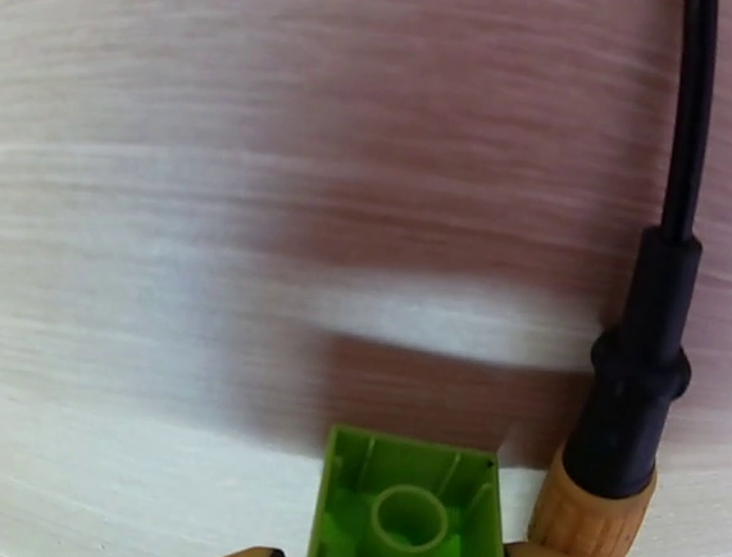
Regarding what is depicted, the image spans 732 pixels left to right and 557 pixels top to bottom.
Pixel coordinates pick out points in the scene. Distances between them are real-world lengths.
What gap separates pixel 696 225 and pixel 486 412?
0.155 ft

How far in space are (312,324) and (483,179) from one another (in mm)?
34

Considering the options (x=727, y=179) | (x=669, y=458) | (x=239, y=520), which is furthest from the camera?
(x=239, y=520)

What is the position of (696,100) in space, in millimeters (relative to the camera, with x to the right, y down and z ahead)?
(40, -22, 53)

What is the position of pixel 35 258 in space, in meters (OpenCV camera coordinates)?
(-0.059, -0.004, 0.082)

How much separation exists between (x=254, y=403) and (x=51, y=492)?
9.0cm

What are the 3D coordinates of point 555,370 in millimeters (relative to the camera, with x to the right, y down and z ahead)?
(31, 15, 84)

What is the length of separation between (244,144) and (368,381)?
43 mm

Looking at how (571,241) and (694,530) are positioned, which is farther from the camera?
(694,530)

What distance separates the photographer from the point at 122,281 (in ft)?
0.27

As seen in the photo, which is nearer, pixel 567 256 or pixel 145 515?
pixel 567 256

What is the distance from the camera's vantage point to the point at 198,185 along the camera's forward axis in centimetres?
7.2

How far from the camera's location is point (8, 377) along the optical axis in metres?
0.10

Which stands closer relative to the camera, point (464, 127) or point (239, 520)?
point (464, 127)

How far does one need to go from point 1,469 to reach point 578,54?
177 mm

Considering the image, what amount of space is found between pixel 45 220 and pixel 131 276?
0.061 feet

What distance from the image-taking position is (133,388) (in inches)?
3.81

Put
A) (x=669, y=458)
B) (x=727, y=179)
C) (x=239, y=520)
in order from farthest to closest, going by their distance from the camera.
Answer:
1. (x=239, y=520)
2. (x=669, y=458)
3. (x=727, y=179)

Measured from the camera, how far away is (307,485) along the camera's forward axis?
10.7cm

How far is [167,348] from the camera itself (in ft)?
0.29

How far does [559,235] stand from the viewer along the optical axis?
0.232 ft

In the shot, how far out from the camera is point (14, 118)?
0.07 meters

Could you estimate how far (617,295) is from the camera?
0.245 ft
